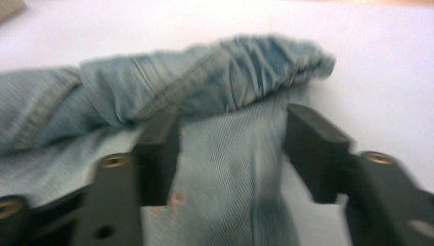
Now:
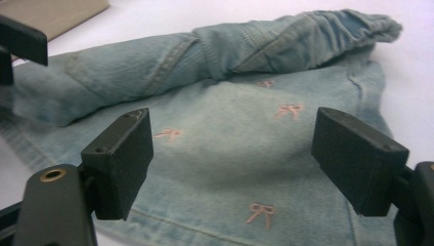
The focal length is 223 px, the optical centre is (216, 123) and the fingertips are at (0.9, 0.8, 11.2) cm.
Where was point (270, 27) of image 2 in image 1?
[171, 65]
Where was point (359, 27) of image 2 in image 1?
[284, 62]
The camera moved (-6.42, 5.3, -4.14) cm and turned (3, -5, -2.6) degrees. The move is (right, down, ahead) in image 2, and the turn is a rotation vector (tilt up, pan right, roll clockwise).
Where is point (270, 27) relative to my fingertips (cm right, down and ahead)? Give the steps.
In image 1: (171, 65)
Lens distortion: small
Corrected for the turn = (171, 65) rotated by (-3, 5, 2.6) degrees = (194, 76)
Disparity in x = 194 - 270 = -76 px
Pixels from centre = 194 - 216 = -22 px
Depth = (focal length · move right - pixels from centre · move ahead) / disparity = (223 · (-6.42) - (-22) · (-4.14)) / (-76) = (-1431.66 - 91.08) / (-76) = -1522.74 / (-76) = 20.0 cm
Right of the camera = (x - centre x) · depth / focal length = (270 - 216) · 20.0 / 223 = 4.8 cm
Down from the camera = (y - centre y) · depth / focal length = (27 - 123) · 20.0 / 223 = -8.6 cm
Offset = (right, down, depth) - fingertips = (4.8, -8.6, 20.0) - (0.9, 0.8, 11.2) = (3.9, -9.4, 8.8) cm
Would closing now pinch that exact spot? no
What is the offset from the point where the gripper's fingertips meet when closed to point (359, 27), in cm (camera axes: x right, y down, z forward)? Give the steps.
In image 1: (284, 62)
Lens distortion: small
Corrected for the turn = (284, 62) rotated by (-3, 5, 2.6) degrees = (307, 76)
Disparity in x = 307 - 359 = -52 px
Pixels from centre = 307 - 216 = 91 px
Depth = (focal length · move right - pixels from centre · move ahead) / disparity = (223 · (-6.42) - 91 · (-4.14)) / (-52) = (-1431.66 - (-376.74)) / (-52) = -1054.92 / (-52) = 20.3 cm
Right of the camera ≈ 13.3 cm
Down from the camera ≈ -8.8 cm
Offset = (right, down, depth) - fingertips = (13.3, -8.8, 20.3) - (0.9, 0.8, 11.2) = (12.4, -9.6, 9.1) cm
Would closing now pinch that exact spot? no
